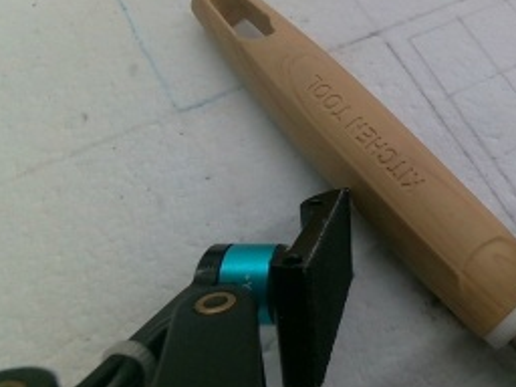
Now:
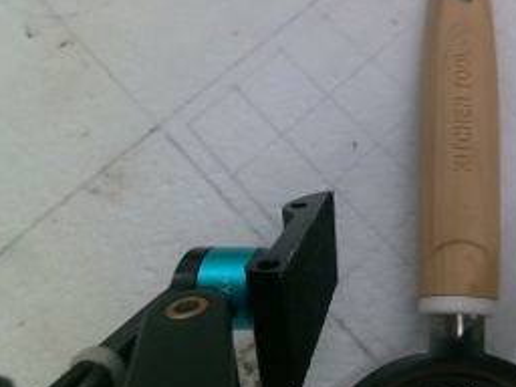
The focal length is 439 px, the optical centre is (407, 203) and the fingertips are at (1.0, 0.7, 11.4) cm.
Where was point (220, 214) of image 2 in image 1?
[431, 128]
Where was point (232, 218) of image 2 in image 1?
[443, 135]
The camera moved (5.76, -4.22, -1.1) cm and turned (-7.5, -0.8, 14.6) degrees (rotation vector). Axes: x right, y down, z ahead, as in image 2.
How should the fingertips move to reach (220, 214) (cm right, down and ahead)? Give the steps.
In image 1: (431, 128)
Lens distortion: small
Without the rotation = (431, 128) rotated by (7.5, 0.8, -14.6) degrees = (410, 63)
Disparity in x = 410 − 220 = 190 px
Pixels from centre = 410 − 407 = 3 px
Depth = (focal length × move right − pixels from centre × move ahead) / disparity = (439 × 5.76 − 3 × (-1.1)) / 190 = (2528.64 − (-3.3)) / 190 = 2531.94 / 190 = 13.3 cm
Right of the camera = (x − centre x) × depth / focal length = (220 − 407) × 13.3 / 439 = -5.7 cm
Down from the camera = (y − centre y) × depth / focal length = (214 − 203) × 13.3 / 439 = 0.3 cm
From the fingertips = (right, down, depth) − fingertips = (-5.7, 0.3, 13.3) − (1.0, 0.7, 11.4) = (-6.7, -0.4, 1.9) cm
Between the fingers? no
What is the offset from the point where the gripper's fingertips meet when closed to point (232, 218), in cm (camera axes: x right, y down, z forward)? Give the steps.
In image 1: (443, 135)
Lens distortion: small
Without the rotation = (443, 135) rotated by (7.5, 0.8, -14.6) degrees = (424, 67)
Disparity in x = 424 − 232 = 192 px
Pixels from centre = 424 − 407 = 17 px
Depth = (focal length × move right − pixels from centre × move ahead) / disparity = (439 × 5.76 − 17 × (-1.1)) / 192 = (2528.64 − (-18.7)) / 192 = 2547.34 / 192 = 13.3 cm
Right of the camera = (x − centre x) × depth / focal length = (232 − 407) × 13.3 / 439 = -5.3 cm
Down from the camera = (y − centre y) × depth / focal length = (218 − 203) × 13.3 / 439 = 0.5 cm
From the fingertips = (right, down, depth) − fingertips = (-5.3, 0.5, 13.3) − (1.0, 0.7, 11.4) = (-6.3, -0.2, 1.9) cm
Between the fingers? no
